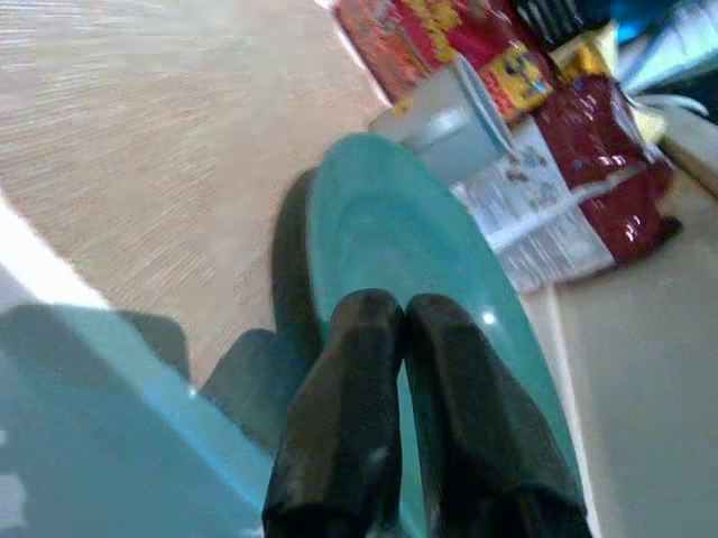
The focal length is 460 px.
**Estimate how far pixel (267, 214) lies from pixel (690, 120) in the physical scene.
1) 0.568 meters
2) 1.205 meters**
1

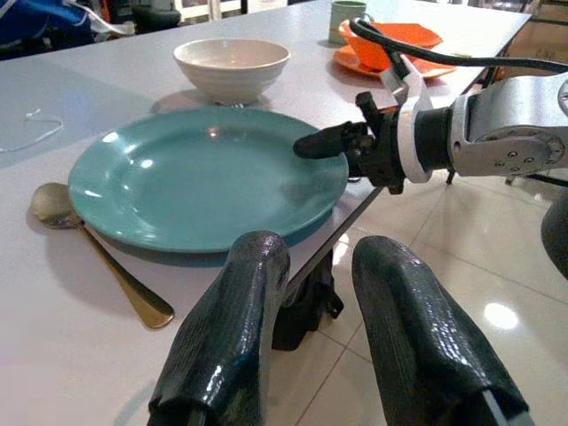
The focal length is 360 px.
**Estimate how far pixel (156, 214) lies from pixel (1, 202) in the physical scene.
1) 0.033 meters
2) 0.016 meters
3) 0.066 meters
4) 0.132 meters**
4

